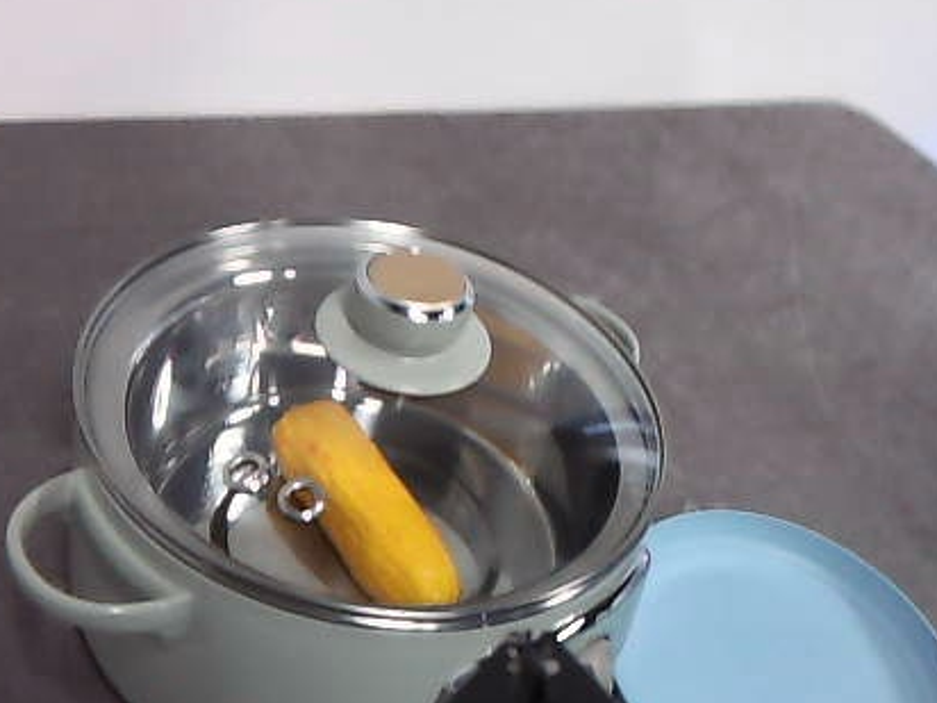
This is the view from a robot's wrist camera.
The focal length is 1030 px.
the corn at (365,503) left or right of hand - left
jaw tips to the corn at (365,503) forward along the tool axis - 0.296 meters
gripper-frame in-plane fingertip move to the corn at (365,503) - left: 0.072 meters / down: 0.103 meters
